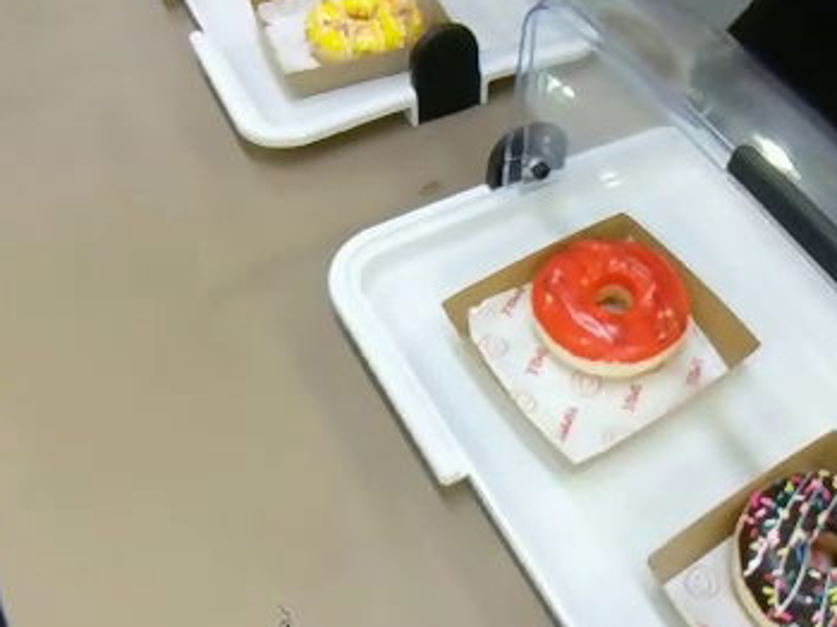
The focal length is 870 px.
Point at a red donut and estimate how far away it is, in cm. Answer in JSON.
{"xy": [606, 297], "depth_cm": 51.5}
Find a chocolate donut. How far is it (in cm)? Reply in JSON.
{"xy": [819, 544], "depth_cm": 42.5}
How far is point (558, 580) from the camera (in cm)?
44.0
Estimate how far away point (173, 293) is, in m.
0.533
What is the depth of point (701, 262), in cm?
56.0
